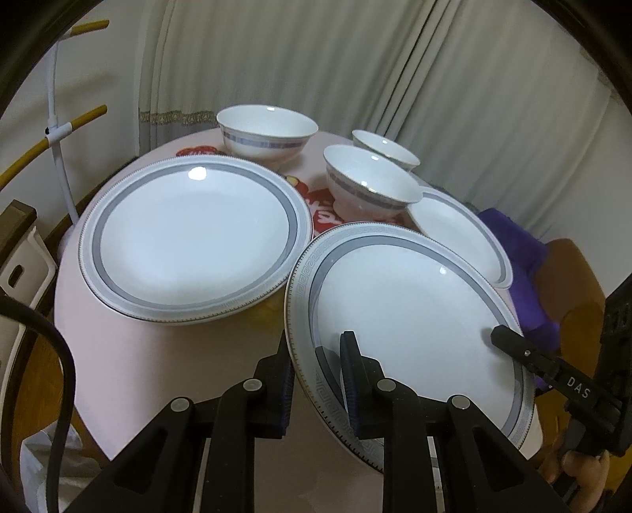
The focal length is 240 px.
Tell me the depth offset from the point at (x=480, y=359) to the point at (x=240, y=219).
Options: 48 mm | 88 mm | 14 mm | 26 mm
88 mm
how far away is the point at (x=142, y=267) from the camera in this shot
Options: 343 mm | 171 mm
171 mm
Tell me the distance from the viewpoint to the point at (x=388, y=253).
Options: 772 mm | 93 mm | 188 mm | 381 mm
188 mm
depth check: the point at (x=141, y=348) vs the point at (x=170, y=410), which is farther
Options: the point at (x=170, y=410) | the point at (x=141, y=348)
the point at (x=141, y=348)
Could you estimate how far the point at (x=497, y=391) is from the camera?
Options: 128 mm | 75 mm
128 mm
